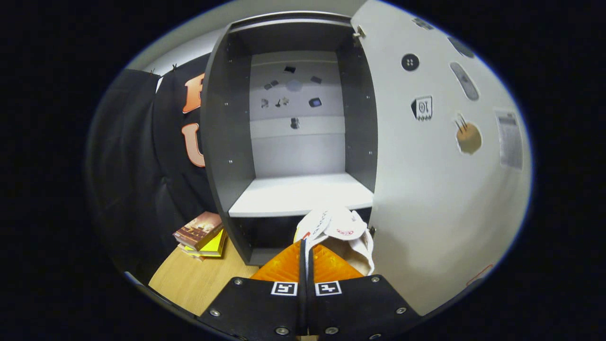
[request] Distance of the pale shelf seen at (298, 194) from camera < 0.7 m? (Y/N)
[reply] Y.
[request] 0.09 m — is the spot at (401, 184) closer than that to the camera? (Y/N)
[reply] N.
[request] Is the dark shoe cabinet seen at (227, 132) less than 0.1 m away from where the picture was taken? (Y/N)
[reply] N.
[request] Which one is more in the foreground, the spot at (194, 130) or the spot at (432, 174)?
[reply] That's the spot at (432, 174).
